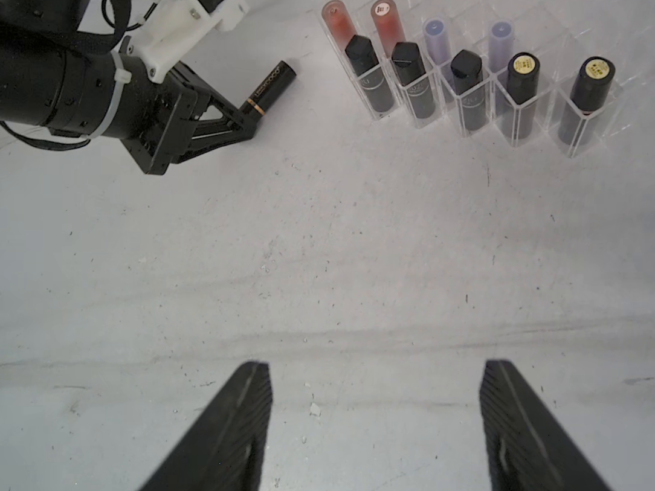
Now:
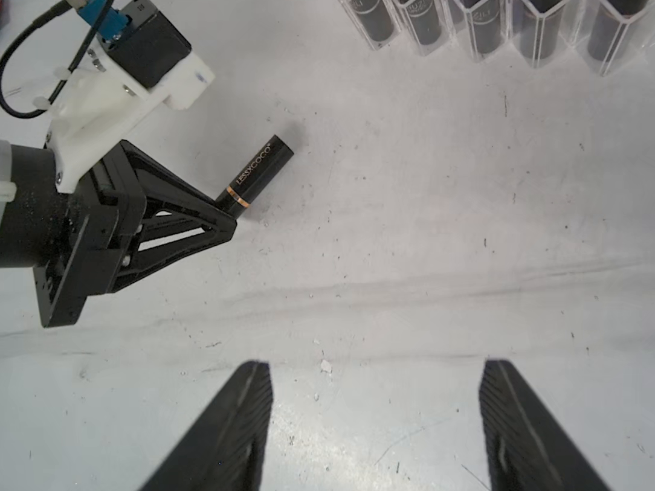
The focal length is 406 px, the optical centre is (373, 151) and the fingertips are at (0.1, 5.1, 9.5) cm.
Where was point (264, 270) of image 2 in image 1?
[262, 314]
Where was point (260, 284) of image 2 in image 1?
[257, 326]
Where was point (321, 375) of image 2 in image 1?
[309, 418]
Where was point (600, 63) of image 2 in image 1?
[568, 146]
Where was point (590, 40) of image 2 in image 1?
[560, 127]
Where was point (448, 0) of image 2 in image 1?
[442, 86]
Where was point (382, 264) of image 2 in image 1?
[372, 314]
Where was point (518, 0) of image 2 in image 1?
[500, 91]
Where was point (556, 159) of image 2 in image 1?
[530, 227]
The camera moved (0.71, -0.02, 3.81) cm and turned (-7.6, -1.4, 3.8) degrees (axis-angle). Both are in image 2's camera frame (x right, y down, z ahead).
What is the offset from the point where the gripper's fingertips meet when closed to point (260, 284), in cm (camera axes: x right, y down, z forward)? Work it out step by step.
In image 1: (257, 326)
Lens distortion: small
Corrected for the turn = (257, 326) rotated by (7.6, 1.4, -3.8) degrees = (282, 271)
Parallax in x = 282 − 260 = 22 px
Pixels from centre = 282 − 373 = -91 px
Depth = (focal length × move right − pixels from centre × move ahead) ÷ parallax = (406 × 0.71 − (-91) × 3.81) ÷ 22 = (288.26 − (-346.71)) ÷ 22 = 634.97 ÷ 22 = 28.9 cm
Right of the camera ≈ -8.1 cm
Down from the camera ≈ 8.8 cm
Offset = (right, down, depth) − fingertips = (-8.1, 8.8, 28.9) − (0.1, 5.1, 9.5) = (-8.2, 3.7, 19.4) cm
Would the fingertips close on that exact spot? no
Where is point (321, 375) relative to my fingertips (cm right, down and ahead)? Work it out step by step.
In image 1: (309, 418)
Lens distortion: small, but non-square pixels can throw off triangulation
Depth by eye ≈ 26.8 cm
Right of the camera ≈ -3.5 cm
Down from the camera ≈ 13.9 cm
Offset = (right, down, depth) − fingertips = (-3.5, 13.9, 26.8) − (0.1, 5.1, 9.5) = (-3.6, 8.8, 17.3) cm
Would the fingertips close on that exact spot? no
